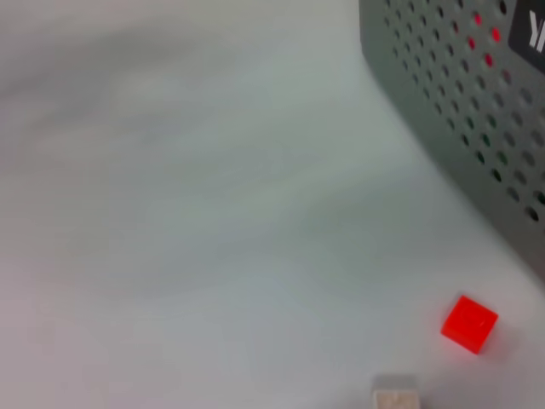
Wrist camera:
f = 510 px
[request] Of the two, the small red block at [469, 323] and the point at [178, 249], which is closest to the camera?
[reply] the small red block at [469, 323]
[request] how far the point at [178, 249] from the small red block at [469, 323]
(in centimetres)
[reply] 13.2 cm
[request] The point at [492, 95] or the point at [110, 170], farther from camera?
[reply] the point at [110, 170]
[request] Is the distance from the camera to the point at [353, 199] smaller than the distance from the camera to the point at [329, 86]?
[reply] yes
